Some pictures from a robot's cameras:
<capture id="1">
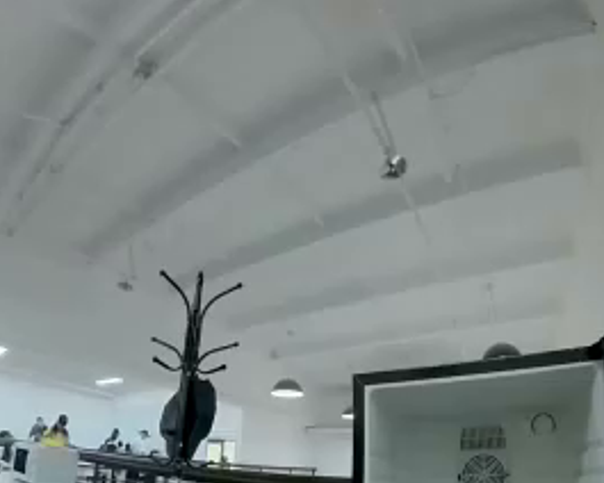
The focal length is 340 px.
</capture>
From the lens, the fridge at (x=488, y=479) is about 0.63 metres away.
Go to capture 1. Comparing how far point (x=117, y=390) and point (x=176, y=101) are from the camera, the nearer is point (x=176, y=101).
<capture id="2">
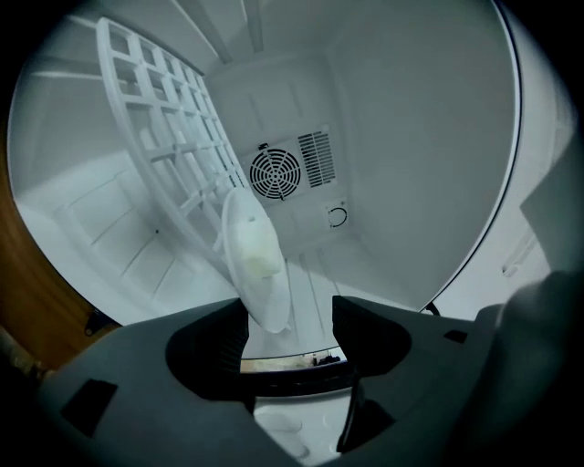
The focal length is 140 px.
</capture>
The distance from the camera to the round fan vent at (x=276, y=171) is 0.23 metres.
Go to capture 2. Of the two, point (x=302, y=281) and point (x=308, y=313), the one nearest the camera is point (x=308, y=313).
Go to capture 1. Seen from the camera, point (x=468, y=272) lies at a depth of 5.11 metres.
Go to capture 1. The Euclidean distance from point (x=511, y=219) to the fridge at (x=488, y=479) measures 4.37 metres.
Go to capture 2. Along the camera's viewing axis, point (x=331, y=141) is 0.21 metres out.
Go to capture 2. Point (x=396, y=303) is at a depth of 0.18 metres.
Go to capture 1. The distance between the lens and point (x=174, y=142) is 3.51 metres.
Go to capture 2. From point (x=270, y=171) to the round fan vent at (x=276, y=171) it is 0.01 metres.
